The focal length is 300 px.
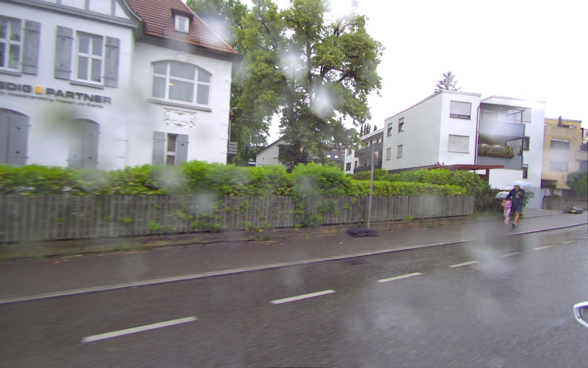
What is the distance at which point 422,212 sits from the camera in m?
11.3

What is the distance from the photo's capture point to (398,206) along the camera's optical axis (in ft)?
34.6

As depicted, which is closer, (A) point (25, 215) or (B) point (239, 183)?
(A) point (25, 215)

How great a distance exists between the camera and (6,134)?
37.4 ft

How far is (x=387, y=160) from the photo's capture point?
1368 inches

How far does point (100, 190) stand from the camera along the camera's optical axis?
607cm

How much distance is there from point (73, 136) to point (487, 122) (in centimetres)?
2943

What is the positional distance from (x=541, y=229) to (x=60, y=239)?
15.2 m

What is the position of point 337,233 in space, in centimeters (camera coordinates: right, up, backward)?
(121, -133, -878)

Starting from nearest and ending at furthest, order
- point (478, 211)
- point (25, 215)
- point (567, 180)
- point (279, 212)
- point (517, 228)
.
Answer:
1. point (25, 215)
2. point (279, 212)
3. point (517, 228)
4. point (478, 211)
5. point (567, 180)

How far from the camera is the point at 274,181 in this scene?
797 centimetres

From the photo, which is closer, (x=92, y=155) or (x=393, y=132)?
(x=92, y=155)

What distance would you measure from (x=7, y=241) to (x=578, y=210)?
92.9ft

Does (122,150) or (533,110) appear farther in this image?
(533,110)

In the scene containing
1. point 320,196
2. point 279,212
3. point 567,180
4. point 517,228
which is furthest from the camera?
point 567,180

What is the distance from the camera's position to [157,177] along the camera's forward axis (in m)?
6.54

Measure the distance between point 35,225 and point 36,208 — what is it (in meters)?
0.31

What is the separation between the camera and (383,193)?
10.1m

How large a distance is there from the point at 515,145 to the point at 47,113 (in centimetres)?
3241

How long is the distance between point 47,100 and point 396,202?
545 inches

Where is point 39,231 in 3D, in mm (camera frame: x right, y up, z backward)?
(-4726, -789, -5545)

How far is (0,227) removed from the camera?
5155 mm

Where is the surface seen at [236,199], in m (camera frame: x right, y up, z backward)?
(-1.46, -0.31, -7.36)
